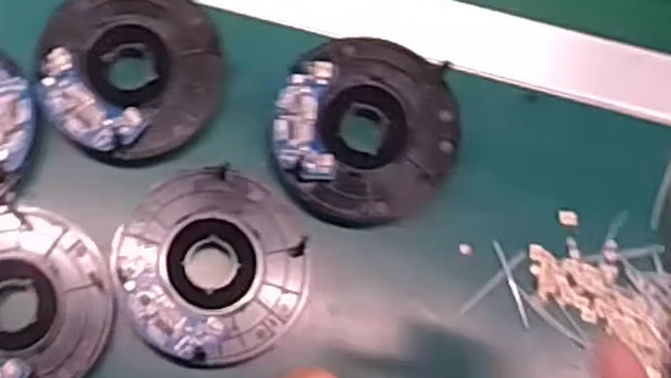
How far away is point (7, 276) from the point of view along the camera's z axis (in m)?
0.40

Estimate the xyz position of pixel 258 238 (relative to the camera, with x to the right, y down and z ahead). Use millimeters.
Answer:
(-41, 26, 425)

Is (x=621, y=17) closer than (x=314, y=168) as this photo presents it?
No

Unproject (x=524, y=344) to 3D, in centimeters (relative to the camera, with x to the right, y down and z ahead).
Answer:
(10.2, 8.6, 45.1)

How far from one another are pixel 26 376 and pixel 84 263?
0.215 ft

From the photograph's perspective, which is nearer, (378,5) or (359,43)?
(359,43)

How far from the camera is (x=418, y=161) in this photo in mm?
454

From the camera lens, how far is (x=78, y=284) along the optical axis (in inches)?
15.80

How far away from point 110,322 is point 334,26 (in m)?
0.24

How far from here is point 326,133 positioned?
1.482 feet

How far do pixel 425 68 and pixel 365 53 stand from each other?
34 mm

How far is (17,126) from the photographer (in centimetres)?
41.0

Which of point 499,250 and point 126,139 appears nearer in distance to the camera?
point 126,139

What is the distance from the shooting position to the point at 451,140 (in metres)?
0.46

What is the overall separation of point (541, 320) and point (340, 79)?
17.3 cm

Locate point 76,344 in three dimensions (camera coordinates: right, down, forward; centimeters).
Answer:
(-13.5, 8.0, 39.6)

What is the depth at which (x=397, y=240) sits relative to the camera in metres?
0.45

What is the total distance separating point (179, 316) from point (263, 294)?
4.7 cm

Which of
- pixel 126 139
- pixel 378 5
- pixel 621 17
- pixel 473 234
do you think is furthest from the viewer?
pixel 621 17

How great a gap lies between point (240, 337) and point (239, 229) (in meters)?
0.06

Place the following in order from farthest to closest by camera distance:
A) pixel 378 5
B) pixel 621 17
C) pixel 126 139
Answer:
pixel 621 17
pixel 378 5
pixel 126 139

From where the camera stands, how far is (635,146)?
1.578 feet

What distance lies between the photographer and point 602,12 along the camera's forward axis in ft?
3.40
